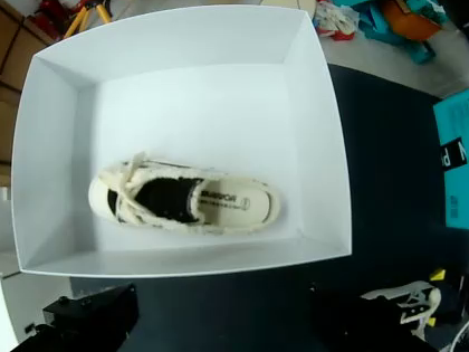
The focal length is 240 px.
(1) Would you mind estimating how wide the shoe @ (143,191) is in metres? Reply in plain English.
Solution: Maybe 0.069 m.
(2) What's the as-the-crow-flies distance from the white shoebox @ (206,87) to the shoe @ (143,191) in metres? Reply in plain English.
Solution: Roughly 0.192 m.
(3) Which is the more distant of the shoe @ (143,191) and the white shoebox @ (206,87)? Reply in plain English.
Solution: the white shoebox
